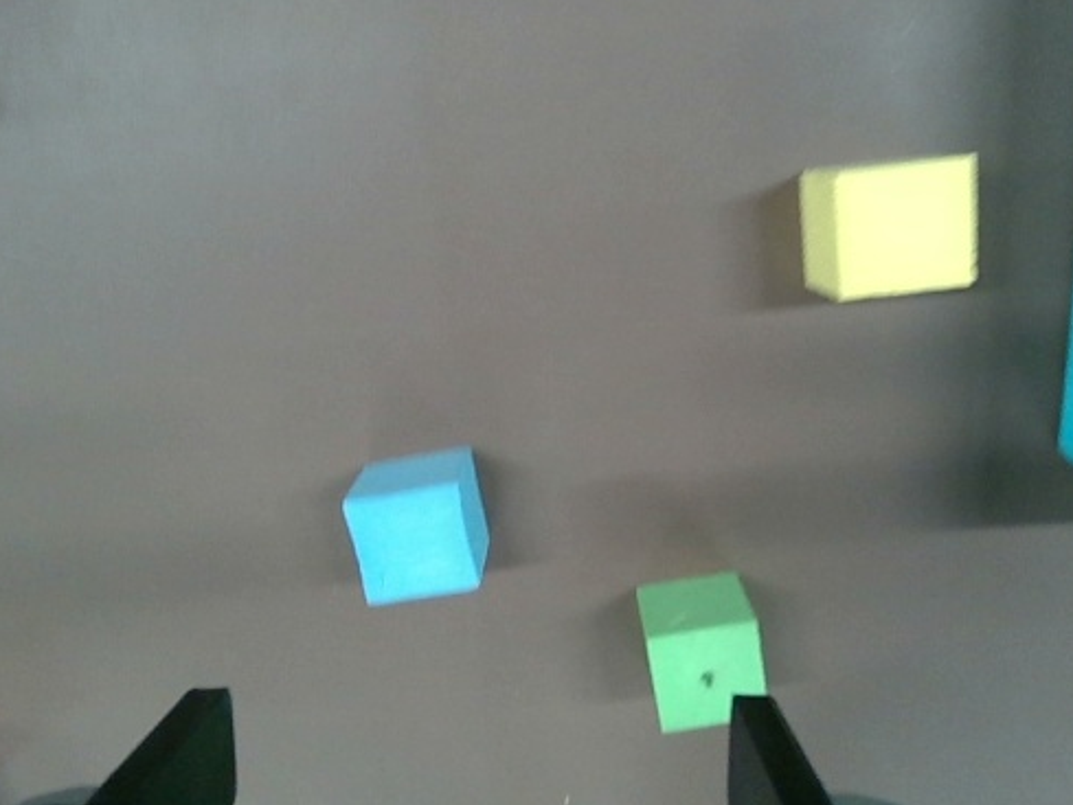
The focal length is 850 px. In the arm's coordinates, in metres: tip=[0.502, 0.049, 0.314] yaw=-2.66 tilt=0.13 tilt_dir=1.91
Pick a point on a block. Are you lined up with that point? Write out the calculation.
Block: at (887, 227)
Spot straight below the gripper: (530, 371)
Offset right in the image ≈ 0.169 m
Offset up in the image ≈ 0.081 m
Image right, in the arm's axes = (cos(yaw), sin(yaw)) = (cos(-2.66), sin(-2.66)) = (-0.886, -0.463)
Image up, in the arm's axes = (-sin(yaw), cos(yaw)) = (0.463, -0.886)
Move = offset right × image right + offset up × image up = 0.169 × (-0.886, -0.463) + 0.081 × (0.463, -0.886) = (-0.112, -0.150) m
Goal = tip + move = (0.502, 0.049) + (-0.112, -0.150) = (0.390, -0.101) m
Length of the move = √((-0.112)² + (-0.150)²) = 0.187 m
Lined up (within 0.02 m)? 0.187 ≥ 0.02, so no
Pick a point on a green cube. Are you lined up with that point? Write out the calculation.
Green cube: at (698, 619)
Spot straight below the gripper: (530, 371)
Offset right in the image ≈ 0.093 m
Offset up in the image ≈ -0.131 m
Image right, in the arm's axes = (cos(yaw), sin(yaw)) = (cos(-2.66), sin(-2.66)) = (-0.886, -0.463)
Image up, in the arm's axes = (-sin(yaw), cos(yaw)) = (0.463, -0.886)
Move = offset right × image right + offset up × image up = 0.093 × (-0.886, -0.463) + (-0.131) × (0.463, -0.886) = (-0.143, 0.073) m
Goal = tip + move = (0.502, 0.049) + (-0.143, 0.073) = (0.359, 0.122) m
Length of the move = √((-0.143)² + 0.073²) = 0.161 m
Lined up (within 0.02 m)? 0.161 ≥ 0.02, so no
